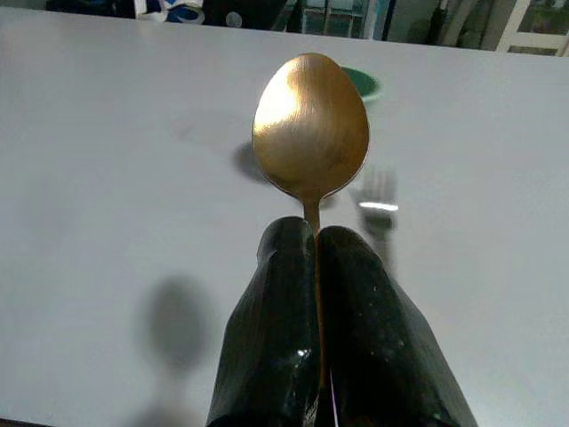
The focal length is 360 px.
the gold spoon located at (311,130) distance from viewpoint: 12.8cm
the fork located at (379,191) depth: 30.3cm
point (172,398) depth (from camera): 17.3cm
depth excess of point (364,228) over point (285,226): 17.8cm
